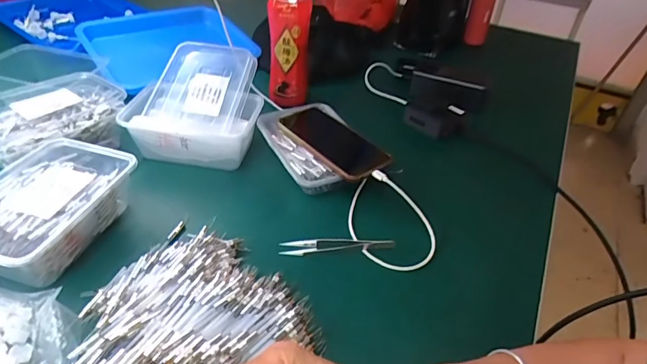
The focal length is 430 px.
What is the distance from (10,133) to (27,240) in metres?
0.19

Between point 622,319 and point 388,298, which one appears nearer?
point 388,298

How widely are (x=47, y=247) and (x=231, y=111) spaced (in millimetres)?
306

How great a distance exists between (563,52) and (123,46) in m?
1.03

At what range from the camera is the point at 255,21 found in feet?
4.46

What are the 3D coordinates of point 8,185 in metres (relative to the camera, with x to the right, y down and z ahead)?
(-0.333, 0.004, 0.456)

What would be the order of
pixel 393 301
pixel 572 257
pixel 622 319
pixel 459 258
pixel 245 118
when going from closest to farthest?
1. pixel 393 301
2. pixel 459 258
3. pixel 245 118
4. pixel 622 319
5. pixel 572 257

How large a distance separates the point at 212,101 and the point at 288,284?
30.0 centimetres

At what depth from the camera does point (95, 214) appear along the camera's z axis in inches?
18.01

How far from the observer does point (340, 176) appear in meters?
0.54

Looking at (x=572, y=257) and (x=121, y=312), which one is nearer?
(x=121, y=312)

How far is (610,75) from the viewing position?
2248 millimetres

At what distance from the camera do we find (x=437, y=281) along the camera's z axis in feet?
1.51

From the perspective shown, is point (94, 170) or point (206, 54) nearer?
point (94, 170)

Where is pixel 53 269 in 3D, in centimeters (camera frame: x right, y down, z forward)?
(-26.7, 8.7, 42.8)

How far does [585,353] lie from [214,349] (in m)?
0.30

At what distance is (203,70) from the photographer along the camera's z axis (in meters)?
0.64

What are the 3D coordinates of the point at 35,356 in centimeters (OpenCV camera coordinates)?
(-24.3, 14.7, 36.4)

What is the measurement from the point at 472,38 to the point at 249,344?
2.997 ft

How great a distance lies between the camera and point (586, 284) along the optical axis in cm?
146.6

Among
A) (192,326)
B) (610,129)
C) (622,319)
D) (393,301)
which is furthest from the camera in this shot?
(610,129)

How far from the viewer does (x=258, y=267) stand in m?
0.46

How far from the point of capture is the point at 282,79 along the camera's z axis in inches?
27.63
